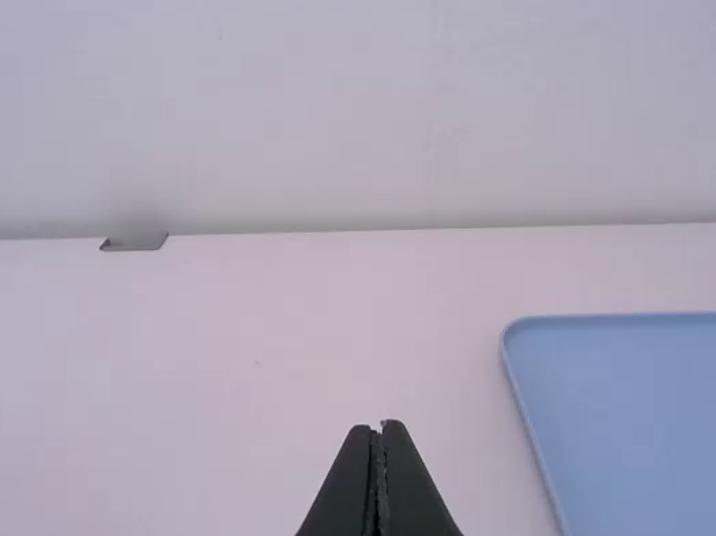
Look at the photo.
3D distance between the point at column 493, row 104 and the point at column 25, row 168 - 19.4 in.
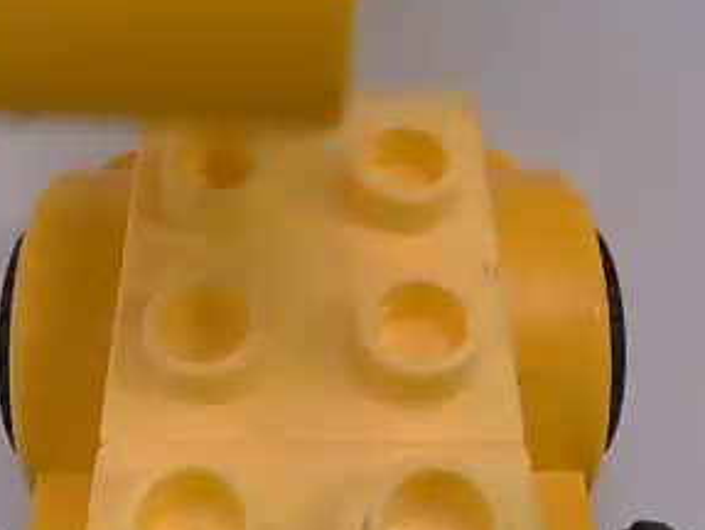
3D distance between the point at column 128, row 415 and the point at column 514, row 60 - 4.0 in.
